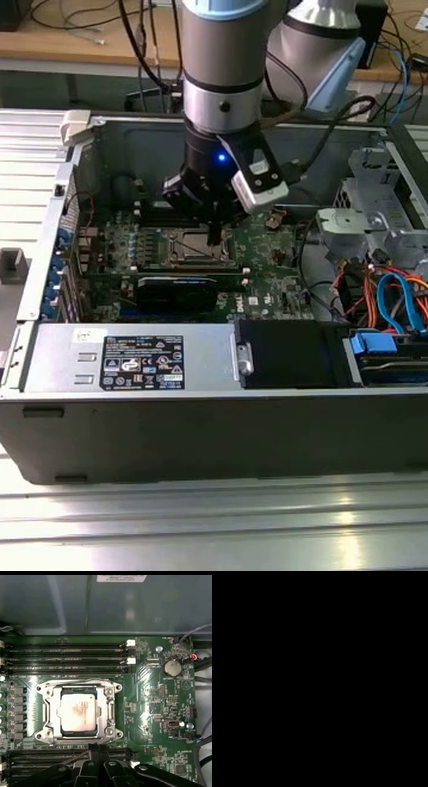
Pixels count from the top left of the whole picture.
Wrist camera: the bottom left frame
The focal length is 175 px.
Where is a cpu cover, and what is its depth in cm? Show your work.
Pixel: (49, 713)
Edges: (77, 680), (79, 744)
Apparent span = sqrt((79 - 77)^2 + (744 - 680)^2) = 64 px
Actual span: about 7.6 cm
Depth = focal length * actual span / apparent span = 175 * 7.6 / 64 = 20.8 cm
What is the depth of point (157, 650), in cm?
21.4
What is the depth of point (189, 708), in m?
0.21
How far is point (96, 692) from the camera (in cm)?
20.4
